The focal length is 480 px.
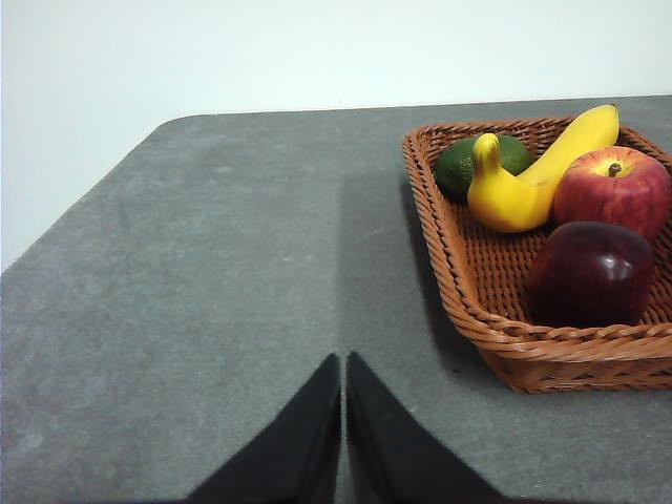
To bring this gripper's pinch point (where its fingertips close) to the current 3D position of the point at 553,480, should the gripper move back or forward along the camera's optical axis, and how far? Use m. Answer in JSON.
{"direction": "forward", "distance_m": 0.092}

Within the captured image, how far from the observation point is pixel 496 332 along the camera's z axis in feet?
0.69

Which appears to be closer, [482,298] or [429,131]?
[482,298]

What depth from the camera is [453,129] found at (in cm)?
43.1

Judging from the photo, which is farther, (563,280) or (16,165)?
(16,165)

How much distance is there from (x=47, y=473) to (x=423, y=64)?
2.083 ft

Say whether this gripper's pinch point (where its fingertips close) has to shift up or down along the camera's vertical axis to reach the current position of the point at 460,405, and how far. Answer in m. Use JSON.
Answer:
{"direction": "down", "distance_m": 0.051}

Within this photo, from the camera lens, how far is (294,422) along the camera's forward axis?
8.7cm

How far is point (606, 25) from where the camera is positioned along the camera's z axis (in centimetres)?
64.9

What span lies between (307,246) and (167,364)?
0.15 metres

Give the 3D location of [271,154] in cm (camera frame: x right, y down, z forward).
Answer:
(-8.7, -11.7, 57.2)

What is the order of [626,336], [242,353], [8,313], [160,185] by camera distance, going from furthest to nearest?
[160,185], [8,313], [242,353], [626,336]

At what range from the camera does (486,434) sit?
0.774 ft

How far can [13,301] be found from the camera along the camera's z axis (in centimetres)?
34.3

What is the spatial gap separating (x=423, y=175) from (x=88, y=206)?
0.33 metres

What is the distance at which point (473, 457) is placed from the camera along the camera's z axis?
8.91 inches

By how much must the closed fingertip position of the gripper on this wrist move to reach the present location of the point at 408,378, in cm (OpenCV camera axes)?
(3.5, 4.1, 14.4)

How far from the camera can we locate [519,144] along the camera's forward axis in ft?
1.29

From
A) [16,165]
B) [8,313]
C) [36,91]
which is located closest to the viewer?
[8,313]

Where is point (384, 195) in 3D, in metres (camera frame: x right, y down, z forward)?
(0.040, -0.055, 0.462)

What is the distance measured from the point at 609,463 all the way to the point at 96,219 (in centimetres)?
43.6

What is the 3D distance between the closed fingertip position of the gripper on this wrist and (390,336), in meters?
0.18

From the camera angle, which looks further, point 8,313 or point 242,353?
point 8,313

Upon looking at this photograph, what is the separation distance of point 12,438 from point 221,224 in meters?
0.23

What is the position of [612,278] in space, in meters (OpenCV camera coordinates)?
(0.136, 0.013, 0.242)

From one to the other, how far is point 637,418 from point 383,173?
33.1 cm

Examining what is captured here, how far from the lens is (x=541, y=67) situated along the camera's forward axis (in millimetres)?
681
